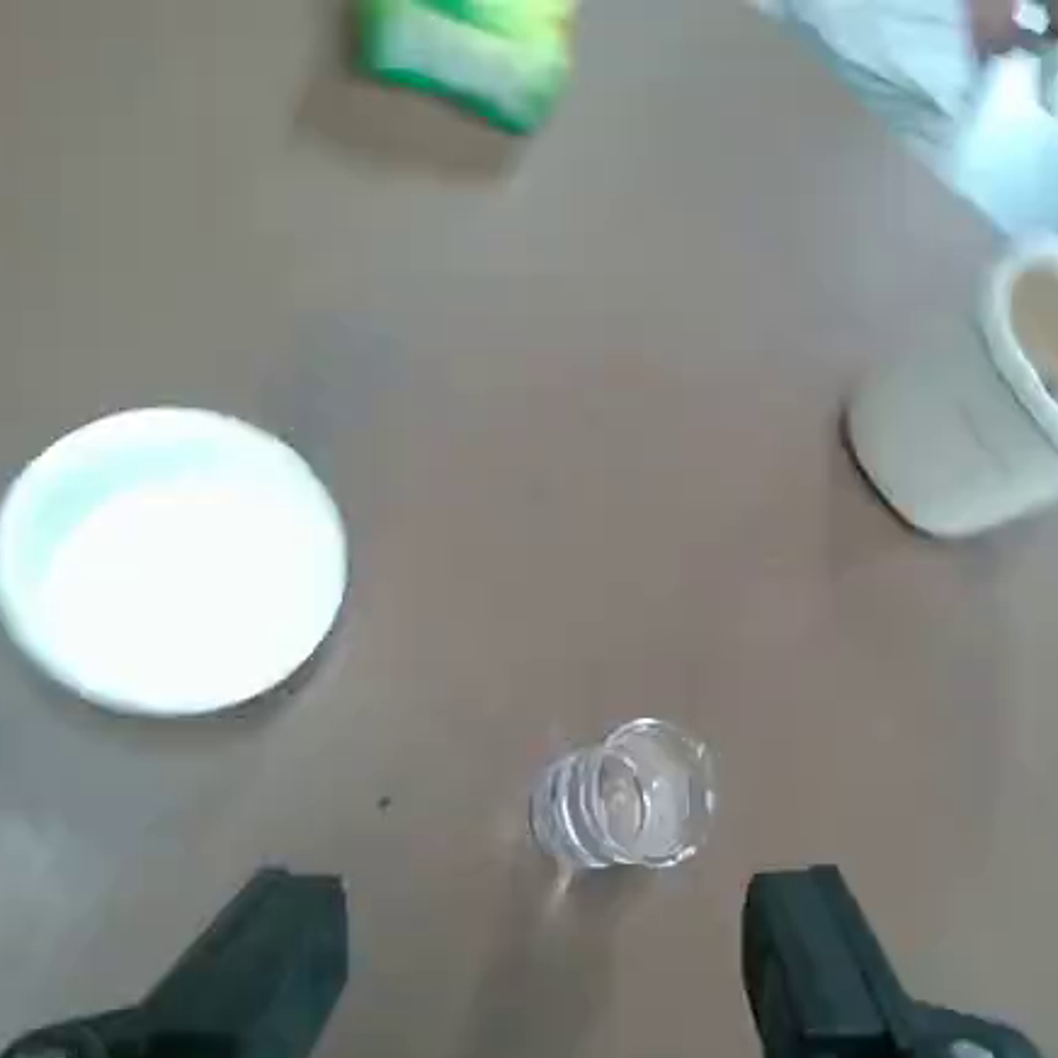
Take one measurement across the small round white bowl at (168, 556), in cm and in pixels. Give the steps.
Real span ≈ 12.0 cm
Edges: (168, 408), (168, 717)
Span in the image = 717 − 408 = 309 px
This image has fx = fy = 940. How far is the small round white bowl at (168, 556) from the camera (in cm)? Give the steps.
Distance from the camera = focal length × real span / span in the image = 940 × 12.0 / 309 = 36.5 cm
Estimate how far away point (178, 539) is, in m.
0.390
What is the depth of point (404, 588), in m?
0.438
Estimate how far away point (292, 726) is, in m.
0.396
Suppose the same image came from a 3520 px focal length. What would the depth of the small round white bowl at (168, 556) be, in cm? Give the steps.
Distance from the camera = focal length × real span / span in the image = 3520 × 12.0 / 309 = 136.7 cm
